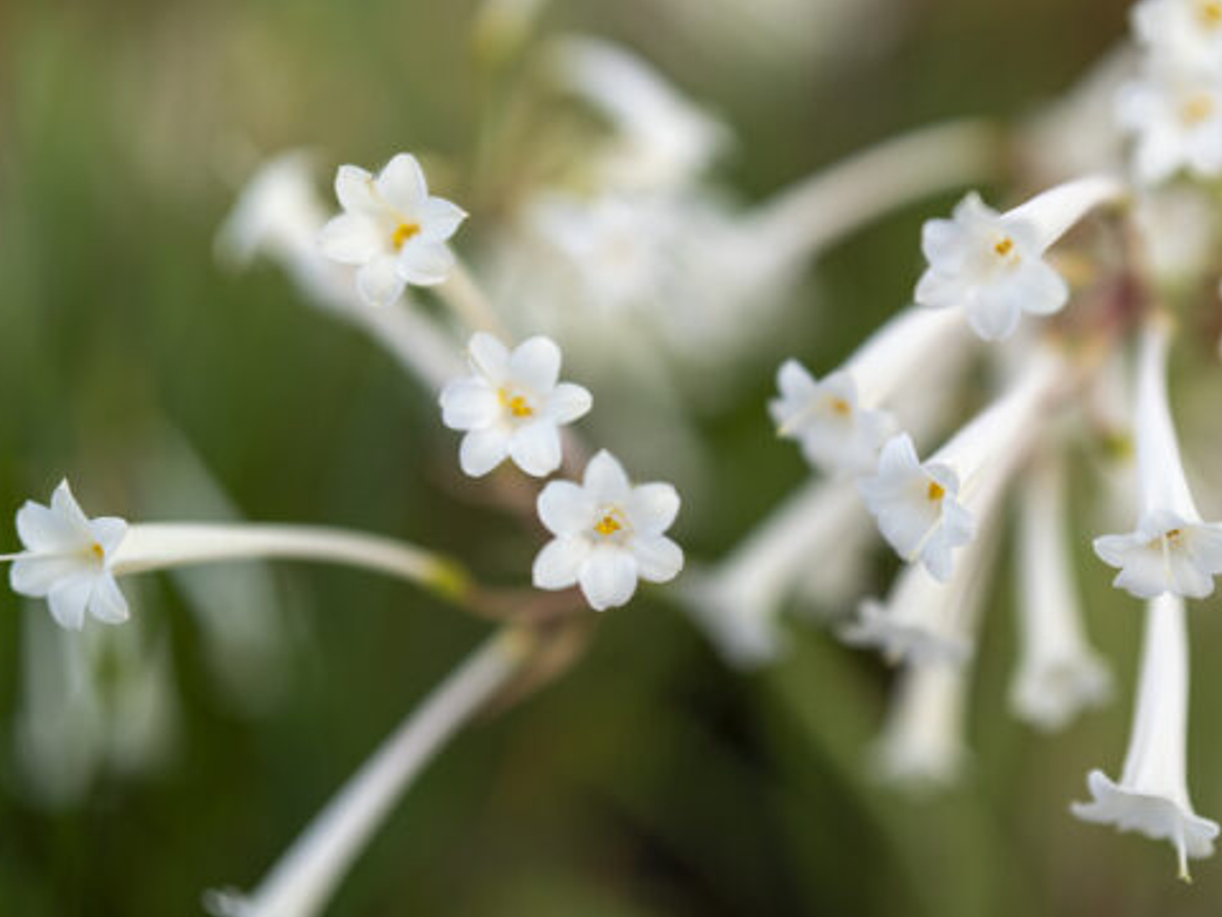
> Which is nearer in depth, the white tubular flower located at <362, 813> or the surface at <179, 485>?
the white tubular flower located at <362, 813>
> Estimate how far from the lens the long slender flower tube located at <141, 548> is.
around 23.7 cm
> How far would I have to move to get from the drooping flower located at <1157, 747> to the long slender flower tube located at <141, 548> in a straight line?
around 10.1 cm
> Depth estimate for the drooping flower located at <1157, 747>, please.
around 23.1 cm
